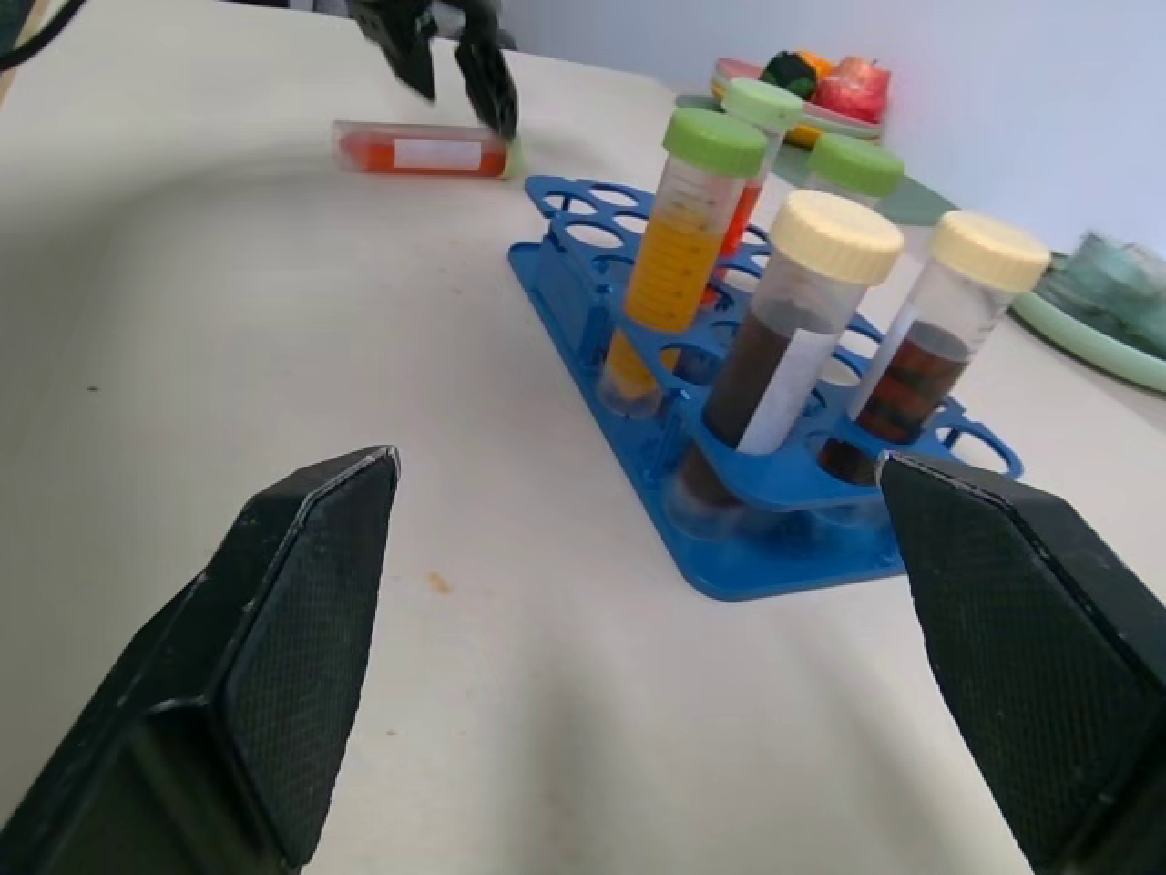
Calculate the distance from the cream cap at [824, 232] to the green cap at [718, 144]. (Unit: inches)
It's about 2.6 inches.
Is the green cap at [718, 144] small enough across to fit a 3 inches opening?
Yes.
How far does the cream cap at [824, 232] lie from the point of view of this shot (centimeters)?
The camera is 18.7 centimeters from the cream cap at [824, 232].
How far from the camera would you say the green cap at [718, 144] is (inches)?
About 9.2 inches.
